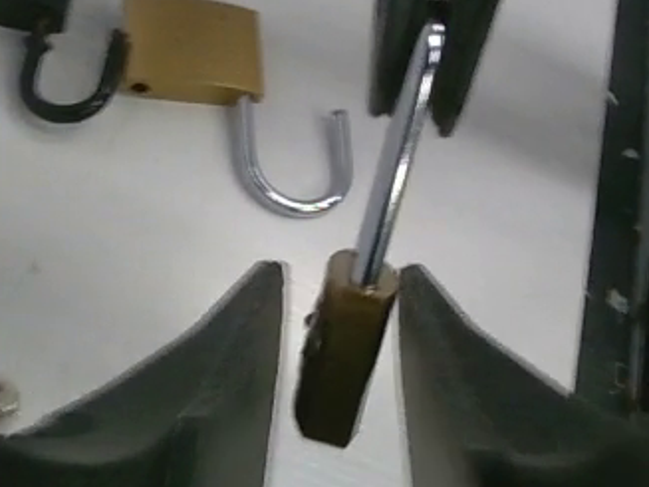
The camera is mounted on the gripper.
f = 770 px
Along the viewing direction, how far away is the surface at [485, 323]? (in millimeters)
About 363 millimeters.
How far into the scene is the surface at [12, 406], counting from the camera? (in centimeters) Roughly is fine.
About 28 centimeters.
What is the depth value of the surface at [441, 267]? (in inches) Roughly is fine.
About 15 inches.
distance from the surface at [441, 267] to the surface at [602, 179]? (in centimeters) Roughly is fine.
About 14 centimeters.
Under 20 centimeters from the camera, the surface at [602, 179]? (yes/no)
No.
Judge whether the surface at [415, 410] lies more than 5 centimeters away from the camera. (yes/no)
Yes.
